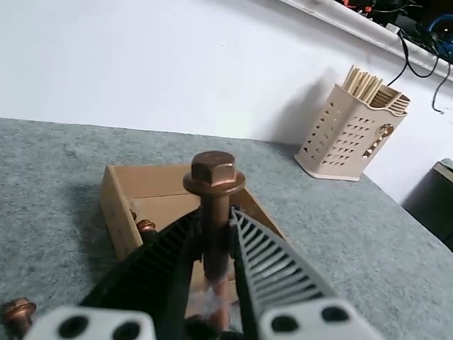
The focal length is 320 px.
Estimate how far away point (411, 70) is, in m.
0.686
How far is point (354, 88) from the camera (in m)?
0.592
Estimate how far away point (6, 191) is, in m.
0.314
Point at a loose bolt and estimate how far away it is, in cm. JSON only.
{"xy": [18, 312], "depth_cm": 21.9}
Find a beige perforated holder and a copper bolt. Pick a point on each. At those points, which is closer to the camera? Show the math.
Beige perforated holder: pixel (352, 135), depth ≈ 59.5 cm
Copper bolt: pixel (214, 176), depth ≈ 10.7 cm
Depths: 10.7 < 59.5
Closer: copper bolt
